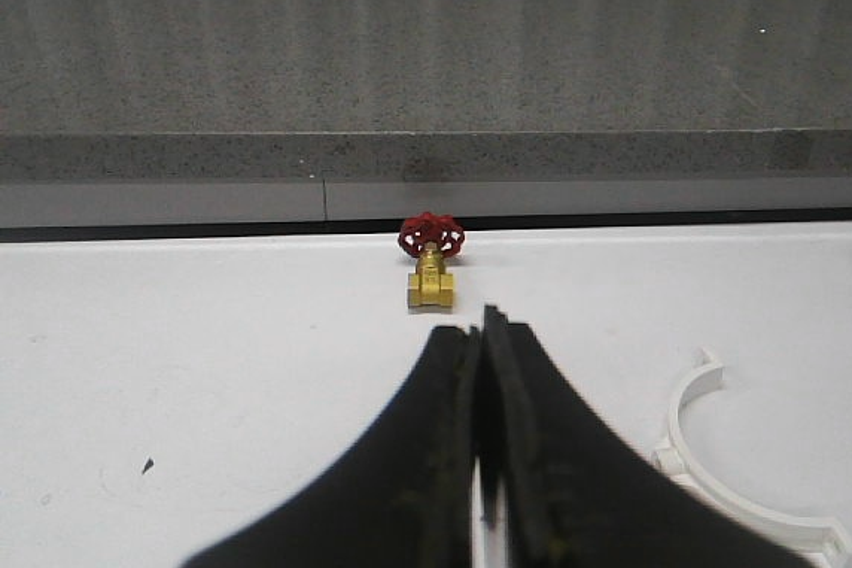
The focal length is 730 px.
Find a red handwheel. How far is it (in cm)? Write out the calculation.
Position in the image: (425, 228)
Edge pixels: (399, 234), (463, 234)
Size in pixels = 463 - 399 = 64 px
Physical size ≈ 4.9 cm
Distance from the camera = focal length × physical size / size in pixels = 730 × 4.9 / 64 = 55.9 cm
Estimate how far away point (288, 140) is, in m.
0.558
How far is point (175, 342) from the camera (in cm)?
49.7
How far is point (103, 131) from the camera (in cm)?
54.8
